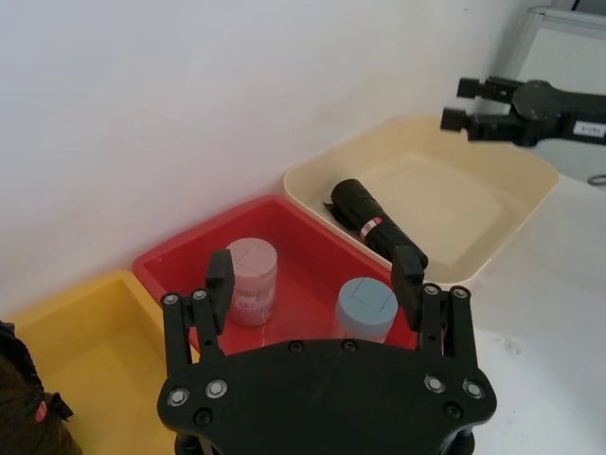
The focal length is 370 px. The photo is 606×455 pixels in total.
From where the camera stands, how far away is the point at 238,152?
15.64 inches

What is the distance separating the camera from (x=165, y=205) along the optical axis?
35.4 cm

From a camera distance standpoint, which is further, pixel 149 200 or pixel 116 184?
pixel 149 200

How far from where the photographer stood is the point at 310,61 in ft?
1.358

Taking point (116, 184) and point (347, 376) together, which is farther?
point (116, 184)

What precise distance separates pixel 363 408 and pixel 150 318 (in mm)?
259

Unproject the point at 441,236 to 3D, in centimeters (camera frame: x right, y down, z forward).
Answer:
(20.3, 1.1, 54.1)

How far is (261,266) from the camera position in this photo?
33.7 centimetres

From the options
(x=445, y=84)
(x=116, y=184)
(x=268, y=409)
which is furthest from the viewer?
(x=445, y=84)

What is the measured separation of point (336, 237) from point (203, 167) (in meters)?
0.156

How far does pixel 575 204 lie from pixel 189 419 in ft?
2.421

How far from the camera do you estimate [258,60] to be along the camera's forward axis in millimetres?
358

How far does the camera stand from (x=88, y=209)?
29.6cm

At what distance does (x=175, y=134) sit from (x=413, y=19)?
0.386m

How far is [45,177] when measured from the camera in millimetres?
261

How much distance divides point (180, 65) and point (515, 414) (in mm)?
430

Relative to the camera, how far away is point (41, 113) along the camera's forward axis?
241mm

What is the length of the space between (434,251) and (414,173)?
0.639ft

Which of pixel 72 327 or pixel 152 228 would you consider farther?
pixel 152 228

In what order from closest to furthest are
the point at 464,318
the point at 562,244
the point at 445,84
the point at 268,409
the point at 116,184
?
the point at 268,409 → the point at 464,318 → the point at 116,184 → the point at 562,244 → the point at 445,84

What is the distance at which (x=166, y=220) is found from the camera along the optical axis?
0.363m

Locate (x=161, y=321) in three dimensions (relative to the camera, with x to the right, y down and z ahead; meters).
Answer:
(-0.115, 0.076, 0.302)

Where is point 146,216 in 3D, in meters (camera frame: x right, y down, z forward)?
(-0.144, -0.011, 0.343)
